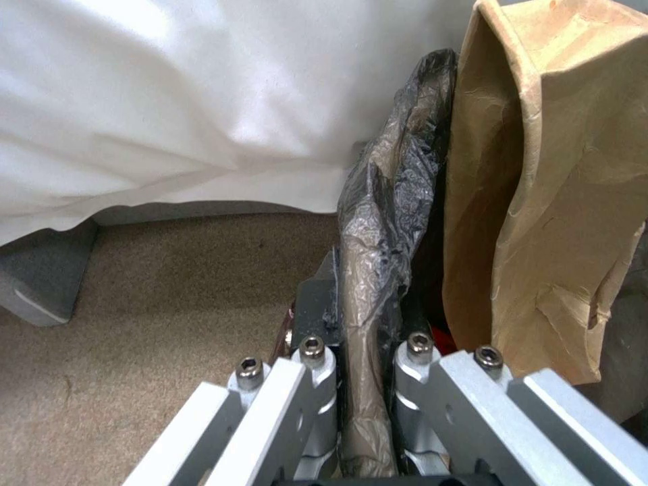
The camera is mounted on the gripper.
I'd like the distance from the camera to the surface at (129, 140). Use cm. About 22.0 cm
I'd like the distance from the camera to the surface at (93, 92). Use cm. About 19.5 cm
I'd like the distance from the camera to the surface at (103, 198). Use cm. About 29.9 cm
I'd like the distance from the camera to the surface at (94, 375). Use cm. About 47.5 cm
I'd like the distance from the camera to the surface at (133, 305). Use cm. About 51.7 cm
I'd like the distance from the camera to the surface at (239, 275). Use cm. About 52.3 cm
